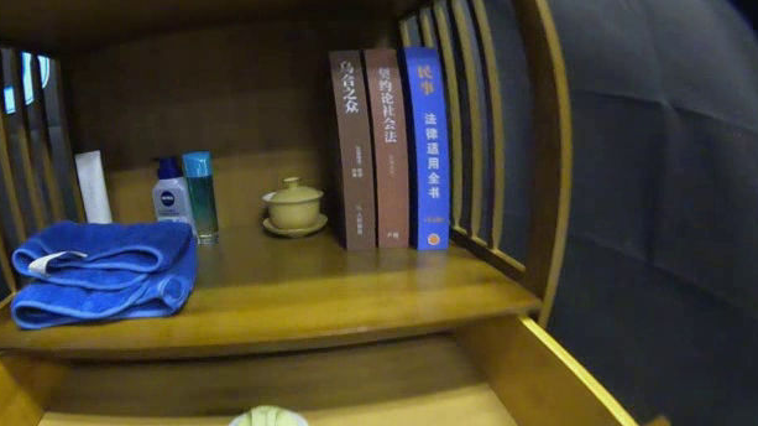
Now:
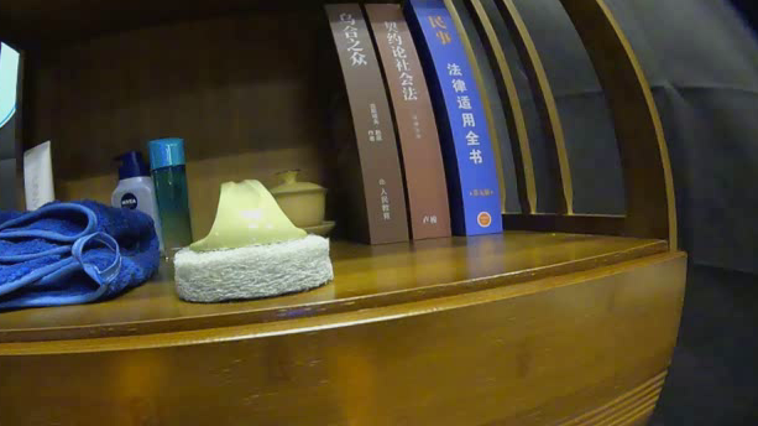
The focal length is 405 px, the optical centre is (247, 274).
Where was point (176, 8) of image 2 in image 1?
[196, 21]
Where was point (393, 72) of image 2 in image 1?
[379, 117]
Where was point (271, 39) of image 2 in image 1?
[283, 47]
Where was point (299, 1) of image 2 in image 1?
[313, 13]
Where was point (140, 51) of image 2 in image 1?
[166, 57]
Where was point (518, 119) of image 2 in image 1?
[476, 164]
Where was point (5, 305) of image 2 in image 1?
[112, 319]
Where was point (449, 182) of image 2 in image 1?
[411, 209]
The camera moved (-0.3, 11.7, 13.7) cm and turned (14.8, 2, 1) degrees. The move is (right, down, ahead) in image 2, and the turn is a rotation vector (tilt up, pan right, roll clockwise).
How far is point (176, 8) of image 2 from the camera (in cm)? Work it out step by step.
Same point in image 1: (196, 21)
Lens distortion: too large to triangulate
Estimated depth ≈ 40.4 cm
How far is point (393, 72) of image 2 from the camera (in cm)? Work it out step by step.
Same point in image 1: (379, 117)
Lens distortion: too large to triangulate
Estimated depth ≈ 30.3 cm
